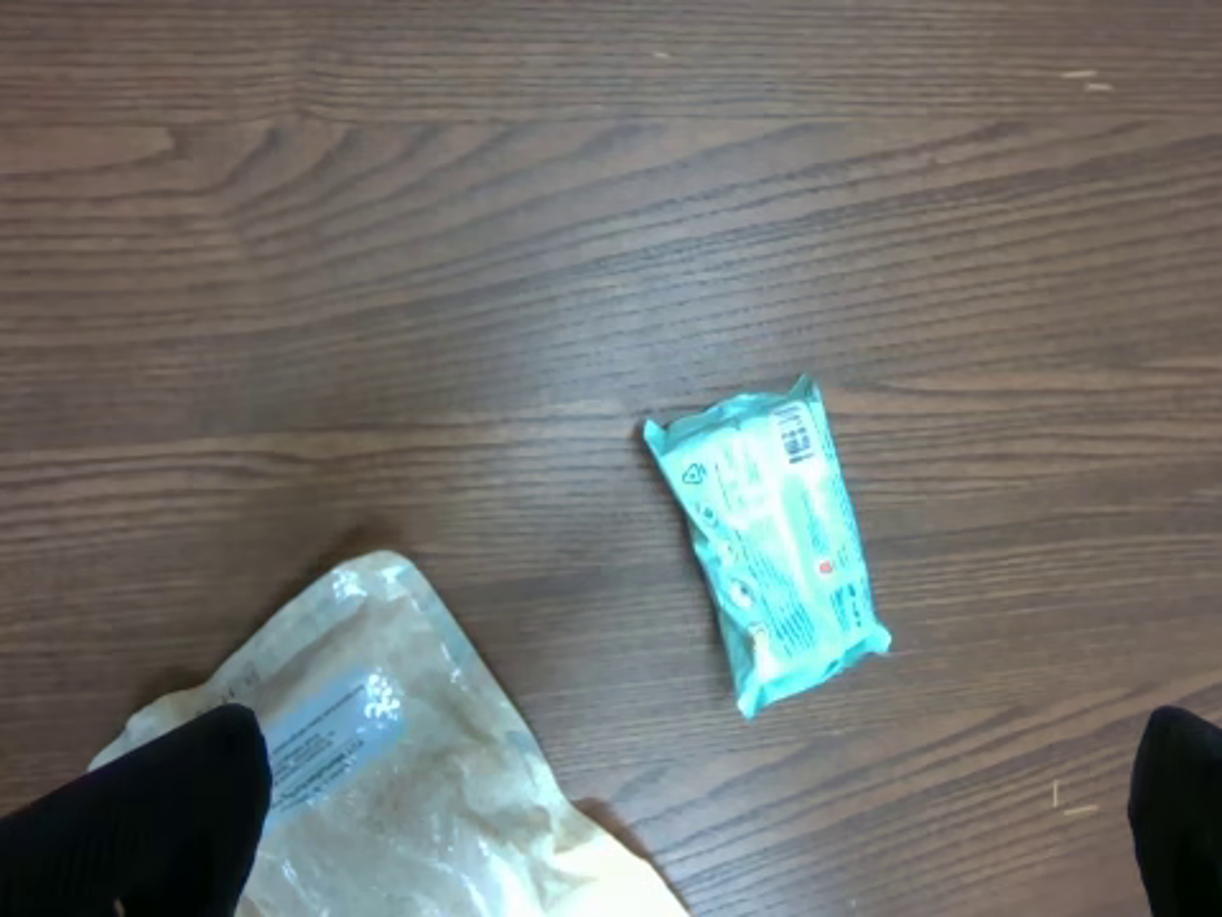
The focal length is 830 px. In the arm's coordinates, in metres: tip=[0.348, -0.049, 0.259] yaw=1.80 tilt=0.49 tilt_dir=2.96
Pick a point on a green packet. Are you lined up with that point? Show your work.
Green packet: pixel (747, 454)
Where the gripper would land: (553, 532)
Offset right in the image ≈ 0.078 m
Offset up in the image ≈ 0.034 m
Image right, in the arm's axes = (cos(yaw), sin(yaw)) = (cos(1.80), sin(1.80)) = (-0.227, 0.974)
Image up, in the arm's axes = (-sin(yaw), cos(yaw)) = (-0.974, -0.227)
Move = offset right * image right + offset up * image up = 0.078 * (-0.227, 0.974) + 0.034 * (-0.974, -0.227) = (-0.051, 0.068) m
Target = tip + move = (0.348, -0.049) + (-0.051, 0.068) = (0.297, 0.019) m
Distance to move = sqrt((-0.051)^2 + 0.068^2) = 0.085 m
Lined up (within 0.02 m)? 0.085 >= 0.02, so no
